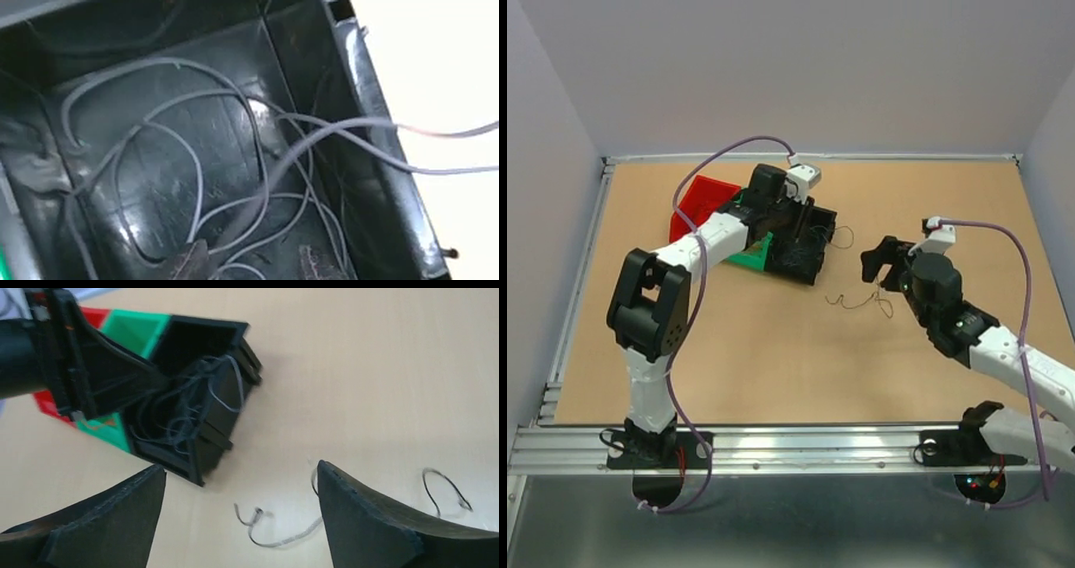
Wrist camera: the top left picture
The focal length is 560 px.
Question: how far is the black bin near (140, 0) in front of gripper along the direction its pointing
Options: 154 mm | 326 mm | 687 mm | 73 mm
Answer: 73 mm

Question: Relative to where the hand is now, is the black bin near (140, 0) left or right?
Options: left | right
Answer: left

